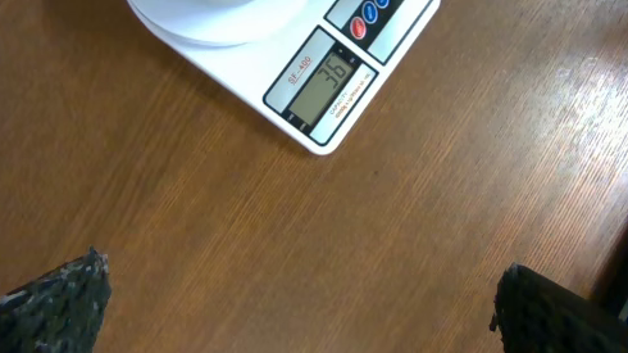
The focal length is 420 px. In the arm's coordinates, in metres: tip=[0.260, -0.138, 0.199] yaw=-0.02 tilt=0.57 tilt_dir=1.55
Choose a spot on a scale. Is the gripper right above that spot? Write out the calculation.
Scale: pixel (301, 48)
Where the gripper would land: (307, 216)
Offset right in the picture ≈ -0.004 m
Offset up in the picture ≈ 0.118 m
Picture right, in the arm's axes = (cos(yaw), sin(yaw)) = (cos(-0.02), sin(-0.02)) = (1.000, -0.020)
Picture up, in the arm's axes = (-sin(yaw), cos(yaw)) = (0.020, 1.000)
Move = offset right * picture right + offset up * picture up = -0.004 * (1.000, -0.020) + 0.118 * (0.020, 1.000) = (-0.002, 0.118) m
Goal = tip + move = (0.260, -0.138) + (-0.002, 0.118) = (0.258, -0.020) m
Distance to move = sqrt((-0.002)^2 + 0.118^2) = 0.118 m
Lined up (within 0.02 m)? 0.118 >= 0.02, so no
